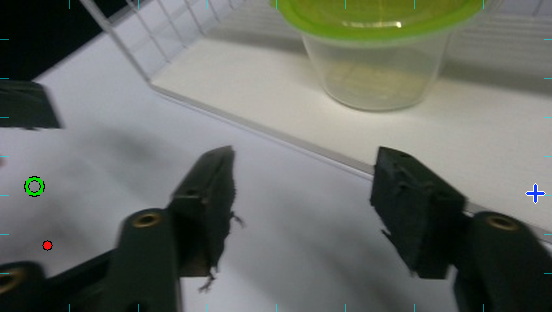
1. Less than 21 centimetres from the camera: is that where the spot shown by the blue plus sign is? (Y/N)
Y
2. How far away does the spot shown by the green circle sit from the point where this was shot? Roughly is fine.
24 centimetres
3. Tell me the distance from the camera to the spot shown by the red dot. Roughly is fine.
20 centimetres
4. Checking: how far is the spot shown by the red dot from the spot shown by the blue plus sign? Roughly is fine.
29 centimetres
